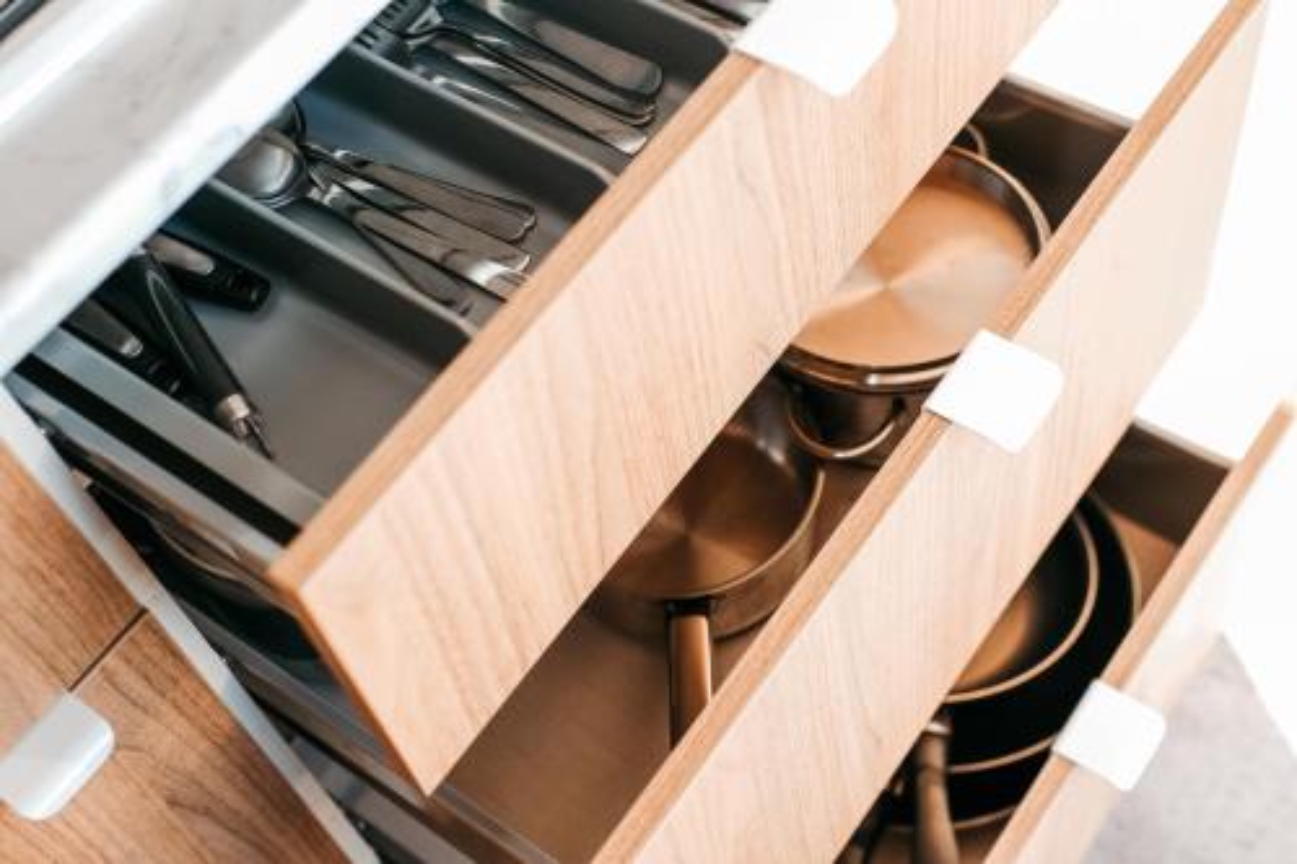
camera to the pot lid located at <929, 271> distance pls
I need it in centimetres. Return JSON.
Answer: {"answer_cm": 175.1}
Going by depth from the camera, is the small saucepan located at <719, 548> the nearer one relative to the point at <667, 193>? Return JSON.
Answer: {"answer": false}
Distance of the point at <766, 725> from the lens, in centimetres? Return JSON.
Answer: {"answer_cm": 140.0}
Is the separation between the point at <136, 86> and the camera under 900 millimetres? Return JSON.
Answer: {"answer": false}
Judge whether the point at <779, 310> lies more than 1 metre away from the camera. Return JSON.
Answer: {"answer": true}
